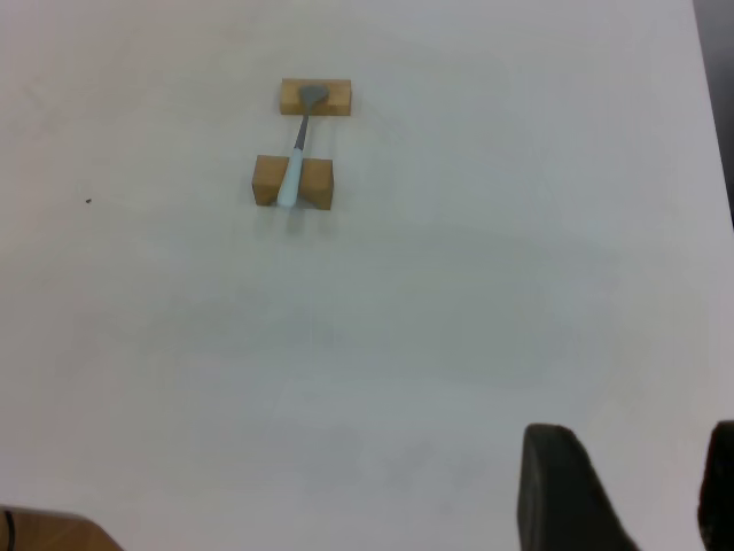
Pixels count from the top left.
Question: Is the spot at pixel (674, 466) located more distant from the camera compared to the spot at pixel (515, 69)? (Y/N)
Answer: N.

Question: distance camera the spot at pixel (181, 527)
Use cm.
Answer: Approx. 45.5 cm.

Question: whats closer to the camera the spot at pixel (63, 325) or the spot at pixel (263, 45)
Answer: The spot at pixel (63, 325).

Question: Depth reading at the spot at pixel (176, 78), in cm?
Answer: Approx. 65.3 cm.

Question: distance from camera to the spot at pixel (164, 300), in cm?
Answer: Approx. 53.8 cm.

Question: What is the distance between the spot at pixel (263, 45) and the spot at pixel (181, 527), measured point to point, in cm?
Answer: Approx. 44.5 cm.

